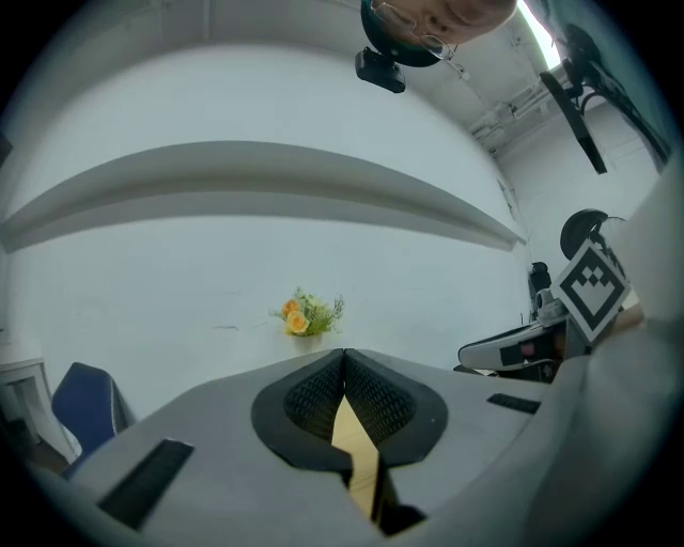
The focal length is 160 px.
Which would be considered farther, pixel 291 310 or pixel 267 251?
pixel 267 251

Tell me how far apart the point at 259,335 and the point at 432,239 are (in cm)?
95.5

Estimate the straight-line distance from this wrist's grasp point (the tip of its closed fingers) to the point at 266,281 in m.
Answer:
0.456

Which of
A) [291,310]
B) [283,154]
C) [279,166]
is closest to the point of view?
[291,310]

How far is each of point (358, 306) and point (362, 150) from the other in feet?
1.930

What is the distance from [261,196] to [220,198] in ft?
0.499

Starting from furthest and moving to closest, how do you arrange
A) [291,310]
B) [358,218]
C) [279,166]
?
[358,218] → [279,166] → [291,310]

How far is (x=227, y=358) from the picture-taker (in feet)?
1.304

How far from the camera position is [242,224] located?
0.495 metres

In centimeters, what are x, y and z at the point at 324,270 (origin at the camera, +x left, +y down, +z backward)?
(5.9, 0.1, -57.2)

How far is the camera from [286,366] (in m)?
0.081

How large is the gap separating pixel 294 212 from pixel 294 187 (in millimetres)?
117

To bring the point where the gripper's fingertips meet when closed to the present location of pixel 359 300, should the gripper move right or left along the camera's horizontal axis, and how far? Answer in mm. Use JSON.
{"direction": "right", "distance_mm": 62}

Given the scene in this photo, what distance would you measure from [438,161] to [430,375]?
1102 millimetres

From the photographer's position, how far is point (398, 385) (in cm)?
6.2

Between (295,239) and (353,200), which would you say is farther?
(353,200)

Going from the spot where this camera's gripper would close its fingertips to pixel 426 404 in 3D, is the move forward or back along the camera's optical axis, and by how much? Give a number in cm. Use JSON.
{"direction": "back", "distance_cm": 6.2}

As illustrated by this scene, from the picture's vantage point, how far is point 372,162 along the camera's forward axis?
20.98 inches

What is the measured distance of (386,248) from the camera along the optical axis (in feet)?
2.293

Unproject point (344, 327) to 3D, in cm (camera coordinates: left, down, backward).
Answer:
(-1.3, 20.3, -55.4)

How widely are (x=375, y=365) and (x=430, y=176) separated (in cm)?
87.8

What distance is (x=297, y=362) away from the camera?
8.7 cm

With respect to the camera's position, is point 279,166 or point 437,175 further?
point 437,175

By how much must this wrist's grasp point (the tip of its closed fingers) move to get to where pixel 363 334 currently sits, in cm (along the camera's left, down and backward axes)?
(-7.7, 18.7, -46.4)

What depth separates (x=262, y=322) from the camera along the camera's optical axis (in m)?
0.462

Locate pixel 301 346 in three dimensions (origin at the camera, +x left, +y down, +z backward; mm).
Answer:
(90, 176, -347)

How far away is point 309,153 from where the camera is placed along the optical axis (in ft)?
1.524
